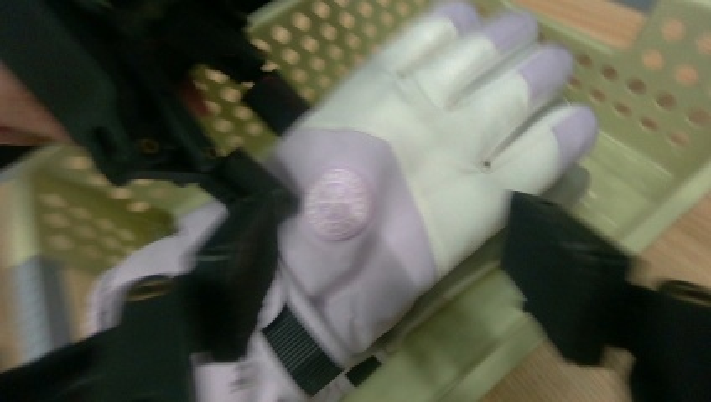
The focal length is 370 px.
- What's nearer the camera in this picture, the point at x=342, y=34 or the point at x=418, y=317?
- The point at x=418, y=317
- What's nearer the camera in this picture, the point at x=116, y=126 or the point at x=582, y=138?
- The point at x=116, y=126
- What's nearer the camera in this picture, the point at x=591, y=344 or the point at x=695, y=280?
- The point at x=591, y=344
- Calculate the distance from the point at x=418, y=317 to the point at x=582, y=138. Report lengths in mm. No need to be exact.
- Around 110 mm
